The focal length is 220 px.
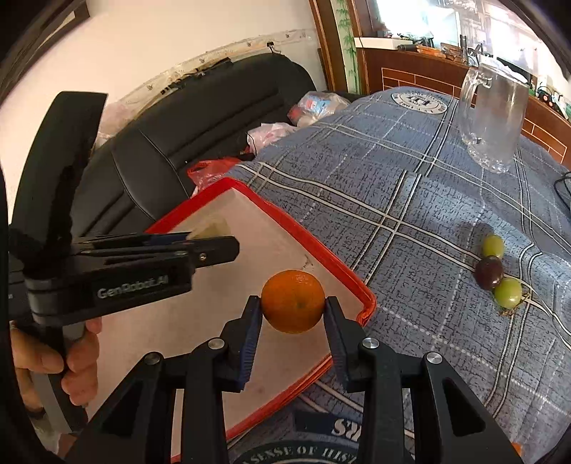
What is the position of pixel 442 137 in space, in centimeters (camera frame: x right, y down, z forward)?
(24.2, -17.3, 25.7)

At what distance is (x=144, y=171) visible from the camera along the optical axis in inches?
26.57

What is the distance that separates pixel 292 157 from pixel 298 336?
0.200m

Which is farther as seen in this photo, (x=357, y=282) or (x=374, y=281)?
(x=374, y=281)

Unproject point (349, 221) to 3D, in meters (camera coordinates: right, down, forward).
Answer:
(0.055, -0.023, 0.202)

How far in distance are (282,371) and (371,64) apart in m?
1.293

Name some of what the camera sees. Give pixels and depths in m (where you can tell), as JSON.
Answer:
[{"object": "blue plaid tablecloth", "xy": [410, 200], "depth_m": 0.187}, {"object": "glass mug", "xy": [494, 118]}]

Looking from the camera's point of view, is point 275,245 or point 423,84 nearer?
point 275,245

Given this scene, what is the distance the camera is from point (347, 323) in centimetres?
9.4

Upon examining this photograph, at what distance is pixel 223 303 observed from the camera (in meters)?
0.171

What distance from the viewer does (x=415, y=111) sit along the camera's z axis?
0.307m

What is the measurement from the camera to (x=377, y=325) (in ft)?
0.463

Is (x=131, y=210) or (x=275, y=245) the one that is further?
(x=131, y=210)

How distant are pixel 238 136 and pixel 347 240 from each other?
85.8cm

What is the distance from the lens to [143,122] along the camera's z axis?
62.8cm

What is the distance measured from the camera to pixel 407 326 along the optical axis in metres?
0.135

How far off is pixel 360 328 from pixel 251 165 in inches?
9.24

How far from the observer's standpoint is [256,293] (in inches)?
6.76
